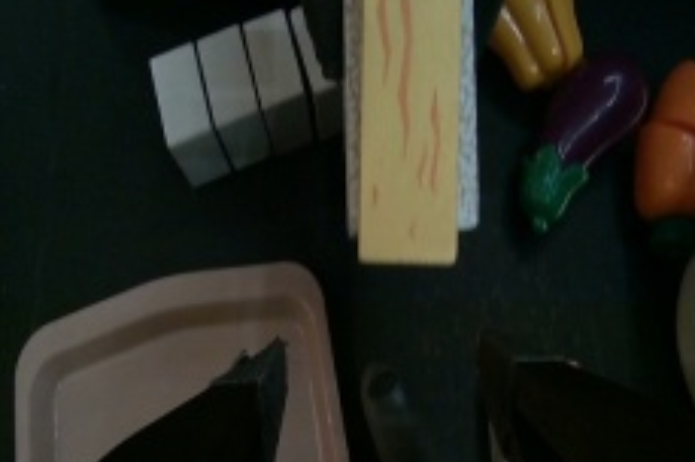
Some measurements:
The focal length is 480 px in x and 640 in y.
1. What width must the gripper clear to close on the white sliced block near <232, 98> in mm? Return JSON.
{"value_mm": 19}
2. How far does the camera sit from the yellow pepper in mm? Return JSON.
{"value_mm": 237}
